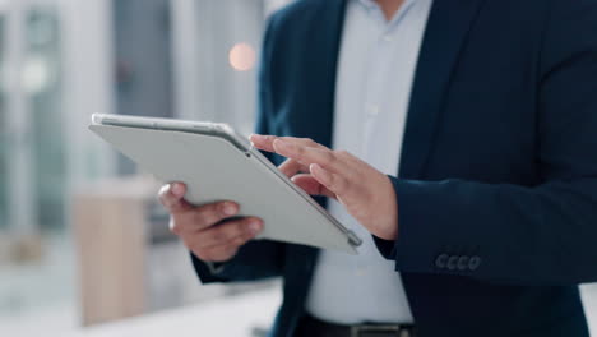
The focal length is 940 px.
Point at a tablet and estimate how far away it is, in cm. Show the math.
Pixel: (225, 175)
Edges: (95, 114), (357, 244)
Size in the image = sqrt((357 - 95)**2 + (244 - 114)**2) = 292 px
True size ~ 27.5 cm
Depth = focal length * true size / size in the image = 940 * 27.5 / 292 = 88.5 cm
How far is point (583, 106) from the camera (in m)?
0.893
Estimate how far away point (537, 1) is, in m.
0.954
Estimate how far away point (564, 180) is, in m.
0.890
